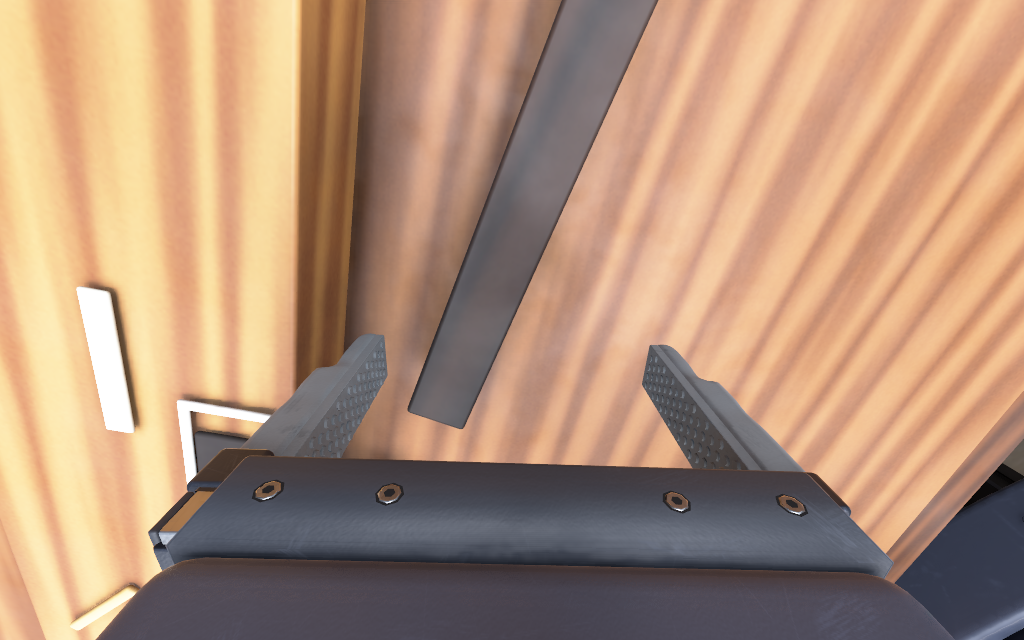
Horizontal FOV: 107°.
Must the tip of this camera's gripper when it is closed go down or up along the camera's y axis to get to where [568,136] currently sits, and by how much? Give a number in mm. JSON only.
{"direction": "up", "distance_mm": 85}

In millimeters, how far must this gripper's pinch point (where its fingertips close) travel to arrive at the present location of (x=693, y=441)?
73

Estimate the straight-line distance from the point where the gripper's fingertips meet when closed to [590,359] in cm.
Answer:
7.6

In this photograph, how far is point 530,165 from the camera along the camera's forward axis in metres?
0.145

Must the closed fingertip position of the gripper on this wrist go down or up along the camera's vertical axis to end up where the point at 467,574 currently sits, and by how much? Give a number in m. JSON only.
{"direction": "down", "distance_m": 0.018}

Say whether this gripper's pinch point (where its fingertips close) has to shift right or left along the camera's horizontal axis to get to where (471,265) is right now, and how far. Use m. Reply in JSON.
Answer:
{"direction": "left", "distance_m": 0.019}

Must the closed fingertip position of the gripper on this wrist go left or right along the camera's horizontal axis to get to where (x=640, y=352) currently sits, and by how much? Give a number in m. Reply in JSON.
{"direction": "right", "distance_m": 0.073}

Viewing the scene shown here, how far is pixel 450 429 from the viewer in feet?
0.794

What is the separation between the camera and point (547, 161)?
0.145 m

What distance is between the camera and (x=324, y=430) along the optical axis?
10.7 cm

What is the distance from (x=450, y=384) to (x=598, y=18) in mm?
154

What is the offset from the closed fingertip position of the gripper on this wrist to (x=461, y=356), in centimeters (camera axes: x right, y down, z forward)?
(-2.5, 0.0, 1.2)

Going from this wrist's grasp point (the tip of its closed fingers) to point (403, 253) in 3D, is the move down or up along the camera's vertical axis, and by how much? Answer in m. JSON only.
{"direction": "up", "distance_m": 0.052}

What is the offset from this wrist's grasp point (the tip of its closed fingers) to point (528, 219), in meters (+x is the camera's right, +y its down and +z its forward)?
(0.005, -0.057, -0.010)

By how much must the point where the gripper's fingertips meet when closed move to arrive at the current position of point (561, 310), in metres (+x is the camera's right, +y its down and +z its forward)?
(0.026, -0.022, 0.049)

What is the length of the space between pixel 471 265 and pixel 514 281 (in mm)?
19

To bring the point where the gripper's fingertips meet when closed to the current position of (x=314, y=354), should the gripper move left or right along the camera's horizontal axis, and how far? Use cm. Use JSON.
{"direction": "left", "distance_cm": 8.5}

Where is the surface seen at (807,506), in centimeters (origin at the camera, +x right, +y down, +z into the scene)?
(5.3, 3.3, 6.8)

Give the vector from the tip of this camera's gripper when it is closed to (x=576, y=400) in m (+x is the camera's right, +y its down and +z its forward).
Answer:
(0.038, 0.032, 0.072)
